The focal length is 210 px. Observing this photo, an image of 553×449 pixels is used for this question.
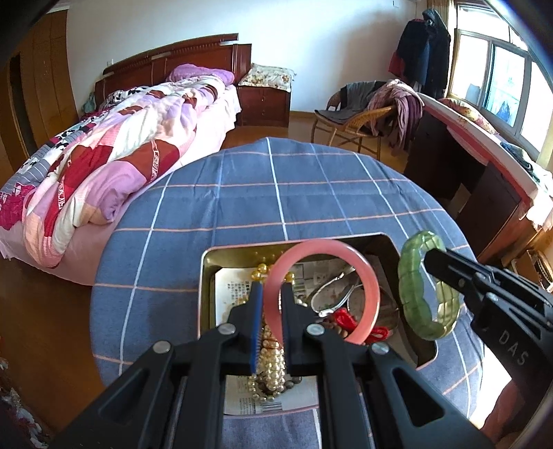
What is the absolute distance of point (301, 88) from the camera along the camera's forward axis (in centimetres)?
191.7

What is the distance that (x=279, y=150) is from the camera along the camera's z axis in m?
0.397

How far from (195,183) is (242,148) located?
0.131 meters

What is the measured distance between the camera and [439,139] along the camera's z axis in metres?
0.972

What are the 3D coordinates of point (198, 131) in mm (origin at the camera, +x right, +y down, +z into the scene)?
(-350, -511, 907)

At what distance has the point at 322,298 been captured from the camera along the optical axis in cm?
20.4

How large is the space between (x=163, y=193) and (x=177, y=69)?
6.675ft

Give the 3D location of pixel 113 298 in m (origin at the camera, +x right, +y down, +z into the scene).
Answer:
(-0.178, 0.072, 0.184)

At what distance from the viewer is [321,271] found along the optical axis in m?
0.226

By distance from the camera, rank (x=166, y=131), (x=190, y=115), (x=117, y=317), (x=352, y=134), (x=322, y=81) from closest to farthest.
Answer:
(x=117, y=317), (x=166, y=131), (x=190, y=115), (x=352, y=134), (x=322, y=81)

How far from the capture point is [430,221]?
0.280 metres

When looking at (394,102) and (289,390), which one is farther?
(394,102)

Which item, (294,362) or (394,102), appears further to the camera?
(394,102)

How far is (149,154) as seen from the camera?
0.536 metres

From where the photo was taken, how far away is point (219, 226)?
27.2 centimetres

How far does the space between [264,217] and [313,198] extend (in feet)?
0.278

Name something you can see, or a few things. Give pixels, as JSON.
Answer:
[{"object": "pink bangle", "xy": [371, 286]}, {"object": "silver bangle", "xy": [331, 290]}, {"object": "tin", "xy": [208, 276]}, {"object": "red cord", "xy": [343, 315]}]

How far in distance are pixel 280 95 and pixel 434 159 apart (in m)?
1.458
